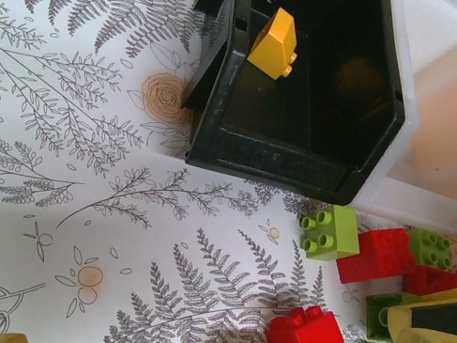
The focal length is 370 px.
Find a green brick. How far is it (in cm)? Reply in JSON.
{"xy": [330, 231], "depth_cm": 24.0}
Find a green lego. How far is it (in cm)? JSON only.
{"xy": [429, 248], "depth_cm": 29.0}
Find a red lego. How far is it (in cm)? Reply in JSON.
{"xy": [301, 335], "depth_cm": 20.4}
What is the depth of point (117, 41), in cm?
24.5
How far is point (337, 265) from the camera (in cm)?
26.9
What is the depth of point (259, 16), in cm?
30.4
